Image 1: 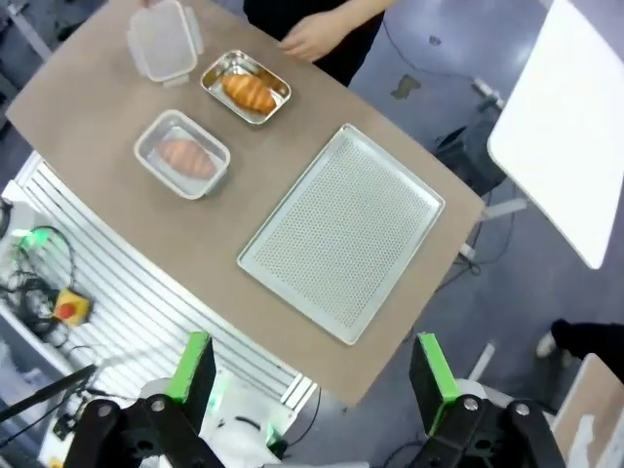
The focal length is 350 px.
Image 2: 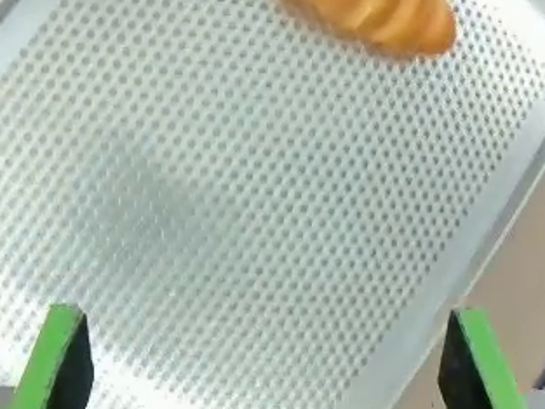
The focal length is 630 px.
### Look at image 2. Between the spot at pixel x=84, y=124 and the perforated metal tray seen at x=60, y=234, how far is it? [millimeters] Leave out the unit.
58

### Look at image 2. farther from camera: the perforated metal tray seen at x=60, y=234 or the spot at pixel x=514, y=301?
spot at pixel x=514, y=301

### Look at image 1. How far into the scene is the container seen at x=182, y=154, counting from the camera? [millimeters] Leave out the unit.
689

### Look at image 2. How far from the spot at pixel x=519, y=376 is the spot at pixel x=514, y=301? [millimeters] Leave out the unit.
56

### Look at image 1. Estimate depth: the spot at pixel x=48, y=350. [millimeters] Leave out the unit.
729

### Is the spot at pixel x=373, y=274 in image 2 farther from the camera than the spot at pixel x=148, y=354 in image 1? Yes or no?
No.

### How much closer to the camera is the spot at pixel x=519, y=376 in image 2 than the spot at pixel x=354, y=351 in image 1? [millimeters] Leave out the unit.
349

